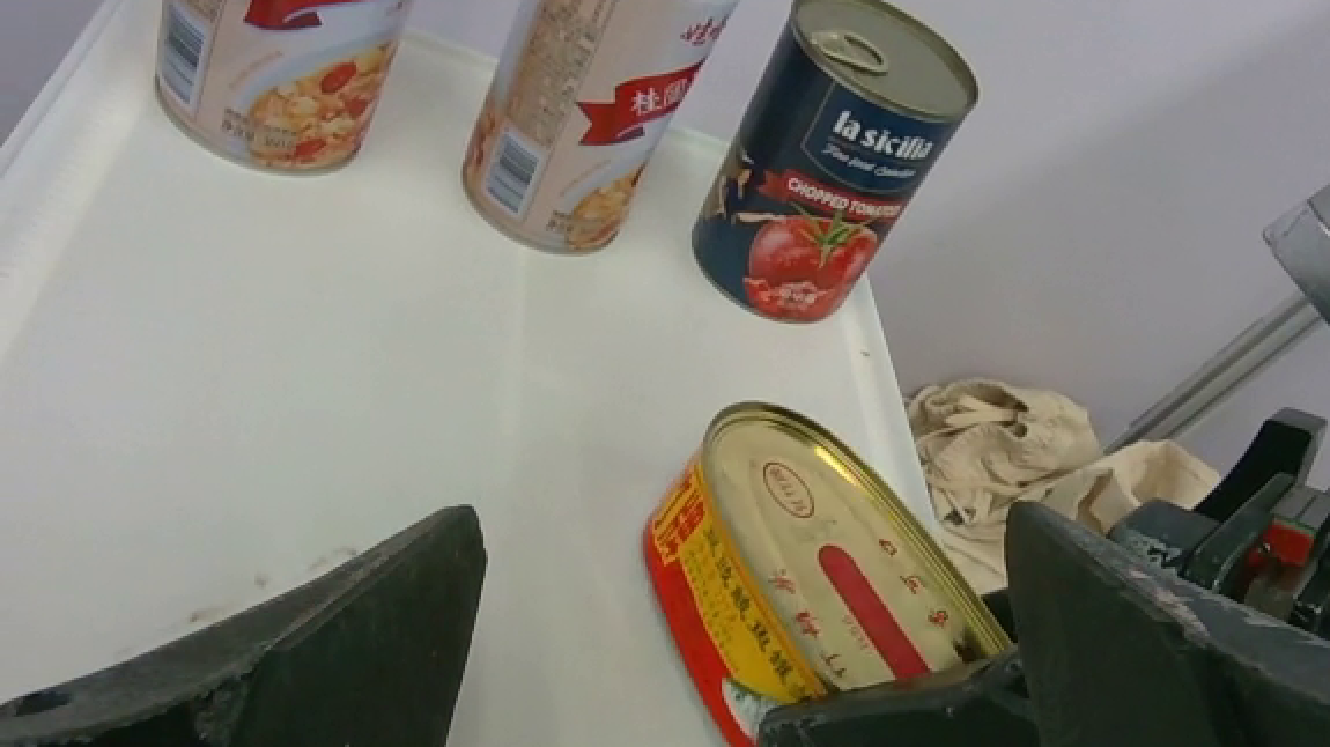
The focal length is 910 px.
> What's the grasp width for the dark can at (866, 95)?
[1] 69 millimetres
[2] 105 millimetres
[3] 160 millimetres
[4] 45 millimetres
1
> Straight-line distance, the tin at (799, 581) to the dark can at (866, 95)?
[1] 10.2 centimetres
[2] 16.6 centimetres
2
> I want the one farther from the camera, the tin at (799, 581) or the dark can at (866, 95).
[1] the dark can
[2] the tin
1
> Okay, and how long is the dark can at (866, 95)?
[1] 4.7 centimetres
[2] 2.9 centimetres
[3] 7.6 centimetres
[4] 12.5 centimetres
4
